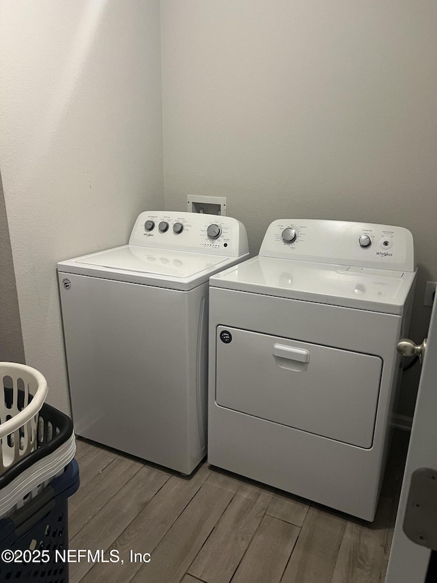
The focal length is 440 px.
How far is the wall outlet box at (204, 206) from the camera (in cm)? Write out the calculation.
Edge pixels: (186, 203), (226, 206)
True size ~ 20.1 cm
Apparent size = sqrt((226 - 186)**2 + (206 - 203)**2) = 40 px
Depth = focal length * true size / apparent size = 440 * 20.1 / 40 = 221.1 cm
